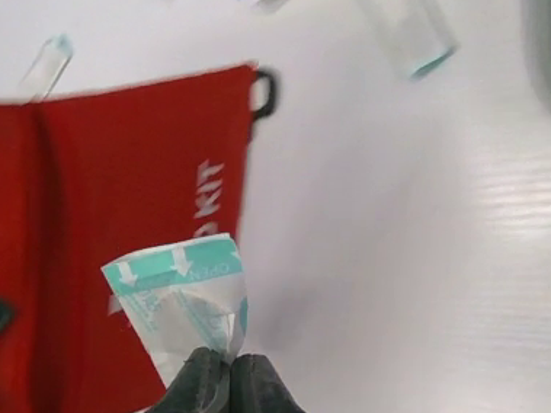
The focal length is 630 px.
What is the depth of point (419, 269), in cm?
34.6
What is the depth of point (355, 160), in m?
0.372
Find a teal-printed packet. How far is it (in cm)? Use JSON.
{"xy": [176, 281], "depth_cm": 14.1}
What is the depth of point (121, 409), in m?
0.310
